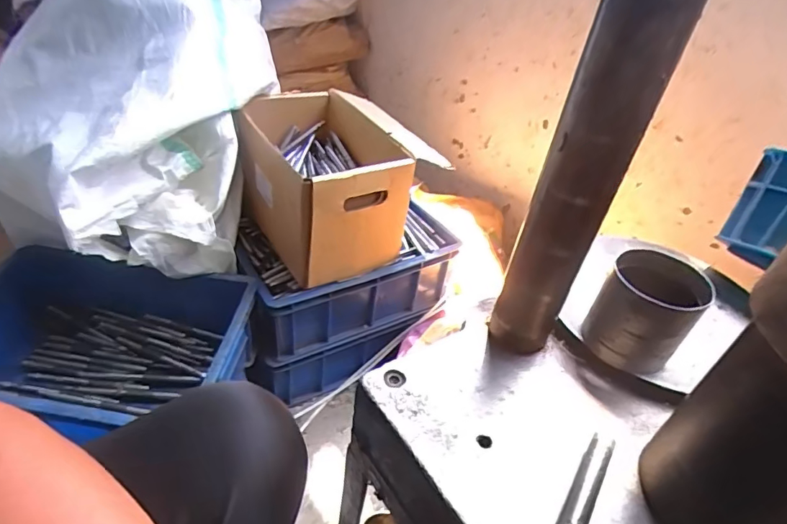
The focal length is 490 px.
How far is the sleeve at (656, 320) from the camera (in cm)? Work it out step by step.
Edge pixels: (676, 257), (617, 369)
True size ≈ 12.6 cm
Size in the image = √((676 - 617)² + (369 - 257)²) = 127 px
Depth = focal length × true size / size in the image = 490 × 12.6 / 127 = 48.6 cm
